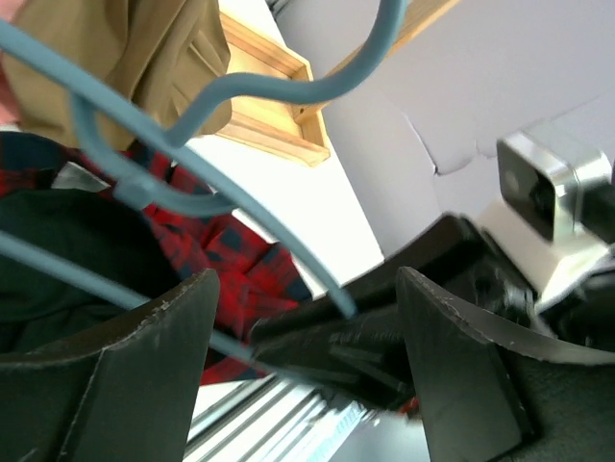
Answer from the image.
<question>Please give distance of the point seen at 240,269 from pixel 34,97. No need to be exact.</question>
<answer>~29 centimetres</answer>
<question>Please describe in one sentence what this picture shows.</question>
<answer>A black robotic gripper is positioned at a light blue clothes hanger, with folded fabrics, including a red and dark plaid one, and a wooden frame-like object on a white surface behind it.</answer>
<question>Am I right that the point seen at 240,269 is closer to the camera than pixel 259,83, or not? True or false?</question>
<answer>false</answer>
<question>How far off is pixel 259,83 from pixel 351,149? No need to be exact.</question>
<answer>~80 centimetres</answer>
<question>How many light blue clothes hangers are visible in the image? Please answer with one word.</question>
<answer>One</answer>
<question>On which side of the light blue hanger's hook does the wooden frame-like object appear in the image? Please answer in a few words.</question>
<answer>Behind it, toward the upper right.</answer>
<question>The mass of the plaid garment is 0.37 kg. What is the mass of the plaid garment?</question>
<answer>The mass of the plaid garment is 0.37 kg.</answer>
